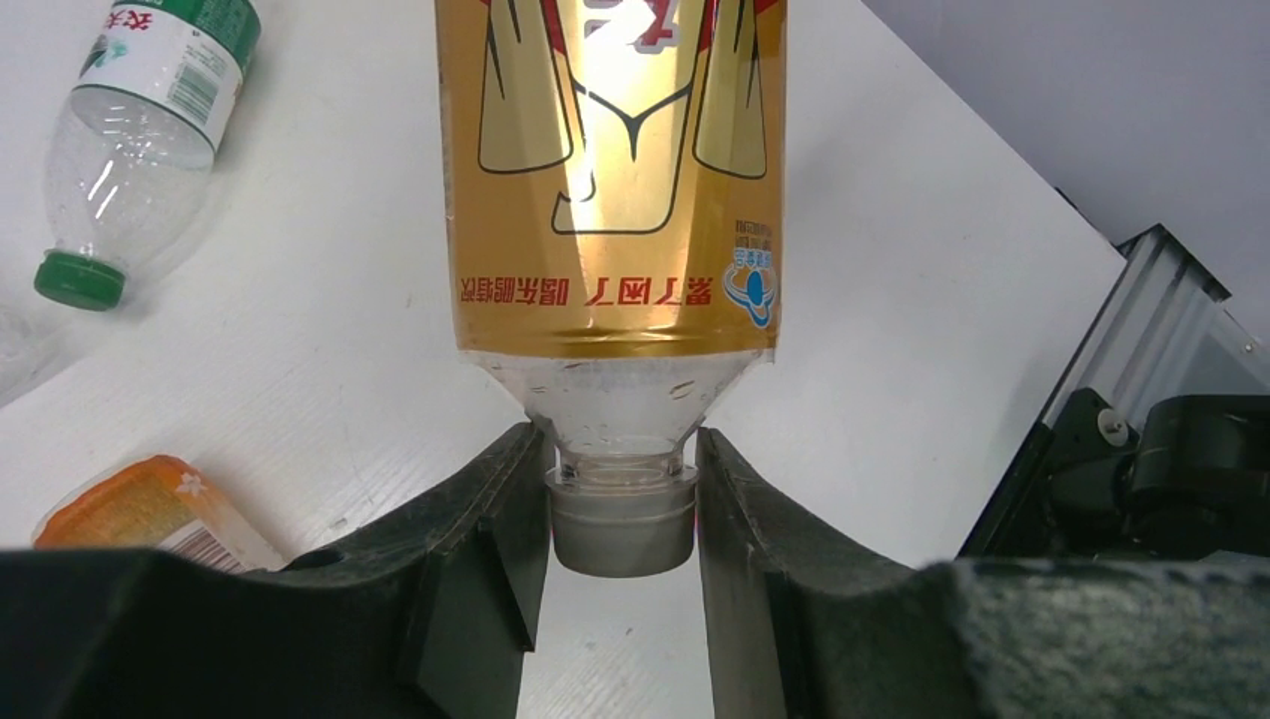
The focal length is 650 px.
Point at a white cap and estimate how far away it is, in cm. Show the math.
Position in the image: (619, 525)
Edge pixels: (552, 525), (693, 522)
Size in the image = √((693 - 552)² + (525 - 522)²) = 141 px
Actual size ≈ 2.6 cm
Distance = focal length · actual size / size in the image = 650 · 2.6 / 141 = 12.0 cm
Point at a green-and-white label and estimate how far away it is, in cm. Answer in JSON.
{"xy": [174, 45], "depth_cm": 33.2}
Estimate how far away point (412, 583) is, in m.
0.07
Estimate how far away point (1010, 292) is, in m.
0.53
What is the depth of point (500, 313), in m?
0.10
